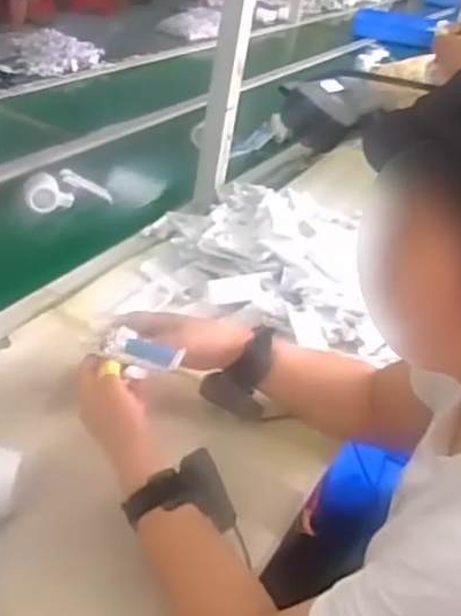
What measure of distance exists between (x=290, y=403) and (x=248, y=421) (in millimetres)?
51

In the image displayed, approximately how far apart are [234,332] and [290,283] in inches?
9.14

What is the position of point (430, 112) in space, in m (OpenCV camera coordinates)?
(0.125, -0.122, 0.465)

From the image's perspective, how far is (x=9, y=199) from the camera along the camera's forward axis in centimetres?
131.3

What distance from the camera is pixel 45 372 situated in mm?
863

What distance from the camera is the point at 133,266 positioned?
1051 millimetres

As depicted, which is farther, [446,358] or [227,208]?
[227,208]

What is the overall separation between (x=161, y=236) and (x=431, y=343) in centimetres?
66.5

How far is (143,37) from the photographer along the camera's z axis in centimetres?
232.6

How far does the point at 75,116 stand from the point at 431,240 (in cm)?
153.1

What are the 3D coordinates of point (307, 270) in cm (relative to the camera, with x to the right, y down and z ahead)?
(10.6, -5.4, 104.7)

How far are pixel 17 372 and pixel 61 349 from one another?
0.066m

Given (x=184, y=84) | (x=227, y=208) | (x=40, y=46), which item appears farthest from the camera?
(x=184, y=84)

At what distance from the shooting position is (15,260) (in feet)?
4.395

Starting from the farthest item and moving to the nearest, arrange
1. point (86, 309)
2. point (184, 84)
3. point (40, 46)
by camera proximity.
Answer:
1. point (184, 84)
2. point (40, 46)
3. point (86, 309)

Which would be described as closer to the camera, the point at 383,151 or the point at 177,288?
the point at 383,151

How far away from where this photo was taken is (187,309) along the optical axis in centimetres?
101.3

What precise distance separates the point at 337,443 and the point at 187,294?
12.01 inches

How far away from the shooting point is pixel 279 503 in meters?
0.759

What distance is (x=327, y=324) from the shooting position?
0.977m

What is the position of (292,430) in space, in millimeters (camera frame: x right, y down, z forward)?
(65, 130, 837)

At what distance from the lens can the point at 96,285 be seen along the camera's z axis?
1.001m

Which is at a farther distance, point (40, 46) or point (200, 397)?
point (40, 46)
